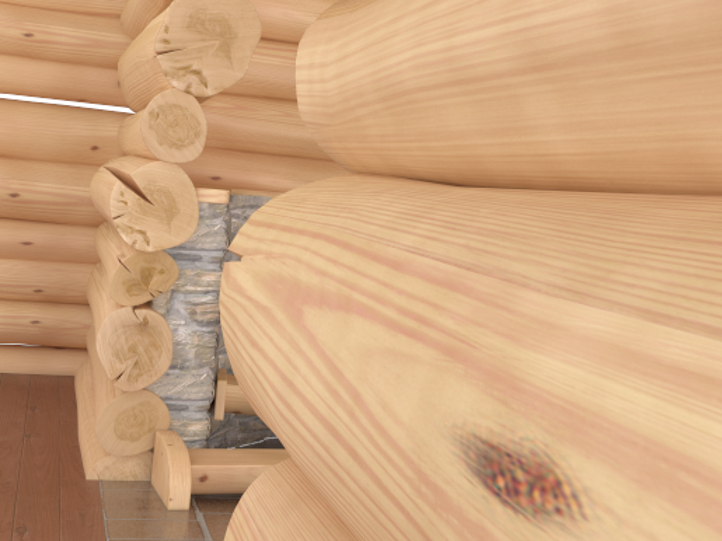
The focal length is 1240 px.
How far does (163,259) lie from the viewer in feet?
20.8

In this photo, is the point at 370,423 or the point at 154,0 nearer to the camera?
the point at 370,423

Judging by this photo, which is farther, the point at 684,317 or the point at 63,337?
the point at 63,337

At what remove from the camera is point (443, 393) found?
2.95 ft

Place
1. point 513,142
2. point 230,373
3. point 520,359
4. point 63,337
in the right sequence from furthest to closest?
point 63,337
point 230,373
point 513,142
point 520,359

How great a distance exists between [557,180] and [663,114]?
0.29 metres

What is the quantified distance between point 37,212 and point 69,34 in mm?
1303

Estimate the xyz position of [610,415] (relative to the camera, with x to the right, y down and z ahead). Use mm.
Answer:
(133, 77, 658)

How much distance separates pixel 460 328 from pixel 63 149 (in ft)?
28.3

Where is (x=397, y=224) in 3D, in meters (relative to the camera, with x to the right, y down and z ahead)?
(0.04, -0.05, 1.27)

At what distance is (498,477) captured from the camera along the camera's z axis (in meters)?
0.75

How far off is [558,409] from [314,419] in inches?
22.9

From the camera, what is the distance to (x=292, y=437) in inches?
54.7

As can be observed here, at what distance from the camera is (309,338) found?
1360 mm

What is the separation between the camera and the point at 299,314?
145cm

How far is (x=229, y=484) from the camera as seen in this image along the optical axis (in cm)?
613

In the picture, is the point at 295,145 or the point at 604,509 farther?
the point at 295,145

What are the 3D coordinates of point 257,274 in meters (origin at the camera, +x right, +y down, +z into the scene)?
(-0.14, 0.00, 1.75)

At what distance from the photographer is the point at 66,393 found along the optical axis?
863 cm

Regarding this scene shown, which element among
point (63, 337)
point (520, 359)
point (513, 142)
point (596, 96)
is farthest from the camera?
point (63, 337)

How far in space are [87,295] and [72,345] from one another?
537 millimetres

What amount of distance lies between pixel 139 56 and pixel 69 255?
289 centimetres

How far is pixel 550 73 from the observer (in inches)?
42.0
